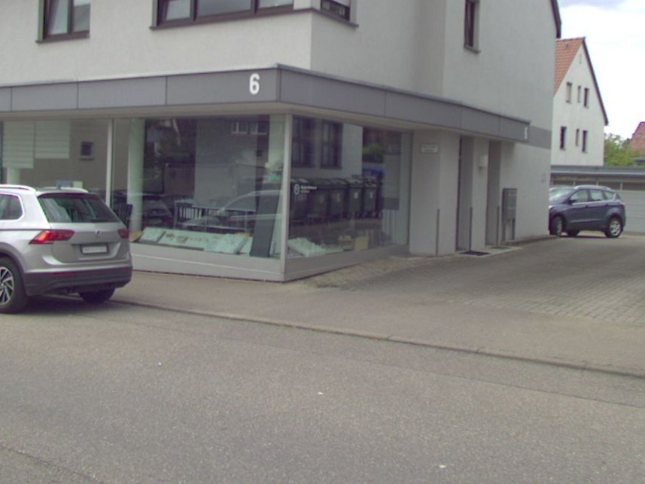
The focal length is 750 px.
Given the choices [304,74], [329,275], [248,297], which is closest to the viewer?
[248,297]

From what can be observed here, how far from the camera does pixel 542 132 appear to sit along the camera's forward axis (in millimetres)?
22530

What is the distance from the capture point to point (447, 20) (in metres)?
15.9

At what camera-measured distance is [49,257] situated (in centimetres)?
894

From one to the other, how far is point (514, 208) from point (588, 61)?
3265 centimetres

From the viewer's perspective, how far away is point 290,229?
12.4 meters

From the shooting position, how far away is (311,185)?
12.7m

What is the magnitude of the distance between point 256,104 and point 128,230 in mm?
2976

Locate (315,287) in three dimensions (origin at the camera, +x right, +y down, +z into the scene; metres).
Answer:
(-0.13, 0.70, 12.16)

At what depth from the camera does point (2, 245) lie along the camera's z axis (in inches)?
356

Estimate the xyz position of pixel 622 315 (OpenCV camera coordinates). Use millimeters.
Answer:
(3741, 864, 10127)

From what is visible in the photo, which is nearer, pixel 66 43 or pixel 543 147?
pixel 66 43

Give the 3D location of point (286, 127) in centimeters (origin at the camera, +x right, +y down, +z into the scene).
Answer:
(-63, -193, 1298)

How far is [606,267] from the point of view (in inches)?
639

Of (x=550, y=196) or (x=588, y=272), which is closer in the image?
(x=588, y=272)

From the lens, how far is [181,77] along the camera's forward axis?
39.6 ft

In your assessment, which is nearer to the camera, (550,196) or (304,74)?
(304,74)

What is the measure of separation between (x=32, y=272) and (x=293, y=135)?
490 centimetres

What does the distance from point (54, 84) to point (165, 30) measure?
2356mm

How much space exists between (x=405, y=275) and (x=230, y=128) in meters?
4.04

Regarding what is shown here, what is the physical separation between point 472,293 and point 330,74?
402 cm

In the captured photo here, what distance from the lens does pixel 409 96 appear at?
14244mm

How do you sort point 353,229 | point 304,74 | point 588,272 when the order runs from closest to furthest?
point 304,74 < point 588,272 < point 353,229
